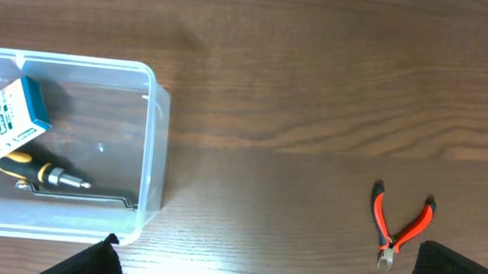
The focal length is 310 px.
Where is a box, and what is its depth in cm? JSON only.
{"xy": [107, 98], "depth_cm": 40.7}
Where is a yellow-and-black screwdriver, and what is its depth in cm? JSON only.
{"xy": [15, 164], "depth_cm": 37.6}
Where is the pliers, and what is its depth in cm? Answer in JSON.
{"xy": [392, 244], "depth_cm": 40.5}
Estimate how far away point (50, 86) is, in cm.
40.6
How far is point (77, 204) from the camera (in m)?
0.407
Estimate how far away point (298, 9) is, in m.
0.412
